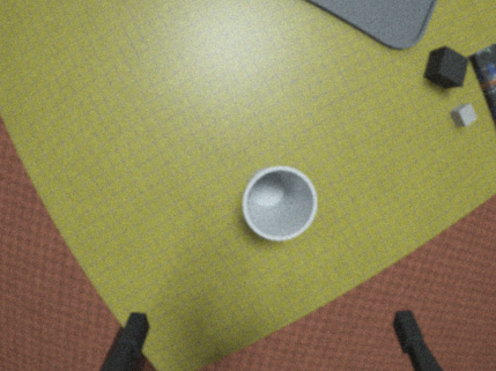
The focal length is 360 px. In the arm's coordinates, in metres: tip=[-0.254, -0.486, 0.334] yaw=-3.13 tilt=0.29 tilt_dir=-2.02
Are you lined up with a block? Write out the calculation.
Block: pixel (463, 114)
Spot straight below the gripper: (237, 200)
Offset right in the image ≈ 0.288 m
Offset up in the image ≈ 0.107 m
Image right, in the arm's axes = (cos(yaw), sin(yaw)) = (cos(-3.13), sin(-3.13)) = (-1.000, -0.012)
Image up, in the arm's axes = (-sin(yaw), cos(yaw)) = (0.012, -1.000)
Move = offset right × image right + offset up × image up = 0.288 × (-1.000, -0.012) + 0.107 × (0.012, -1.000) = (-0.287, -0.110) m
Goal = tip + move = (-0.254, -0.486) + (-0.287, -0.110) = (-0.541, -0.596) m
Distance to move = √((-0.287)² + (-0.110)²) = 0.307 m
Lined up (within 0.02 m)? 0.307 ≥ 0.02, so no
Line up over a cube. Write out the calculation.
Cube: pixel (446, 67)
Spot straight below the gripper: (237, 200)
Offset right in the image ≈ 0.251 m
Offset up in the image ≈ 0.163 m
Image right, in the arm's axes = (cos(yaw), sin(yaw)) = (cos(-3.13), sin(-3.13)) = (-1.000, -0.012)
Image up, in the arm's axes = (-sin(yaw), cos(yaw)) = (0.012, -1.000)
Move = offset right × image right + offset up × image up = 0.251 × (-1.000, -0.012) + 0.163 × (0.012, -1.000) = (-0.249, -0.166) m
Goal = tip + move = (-0.254, -0.486) + (-0.249, -0.166) = (-0.503, -0.652) m
Distance to move = √((-0.249)² + (-0.166)²) = 0.299 m
Lined up already (within 0.02 m)? 0.299 ≥ 0.02, so no
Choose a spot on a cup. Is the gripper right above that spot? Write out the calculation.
Cup: pixel (279, 202)
Spot straight below the gripper: (237, 200)
Offset right in the image ≈ 0.047 m
Offset up in the image ≈ -0.004 m
Image right, in the arm's axes = (cos(yaw), sin(yaw)) = (cos(-3.13), sin(-3.13)) = (-1.000, -0.012)
Image up, in the arm's axes = (-sin(yaw), cos(yaw)) = (0.012, -1.000)
Move = offset right × image right + offset up × image up = 0.047 × (-1.000, -0.012) + (-0.004) × (0.012, -1.000) = (-0.047, 0.003) m
Goal = tip + move = (-0.254, -0.486) + (-0.047, 0.003) = (-0.301, -0.483) m
Distance to move = √((-0.047)² + 0.003²) = 0.047 m
Lined up (within 0.02 m)? 0.047 ≥ 0.02, so no
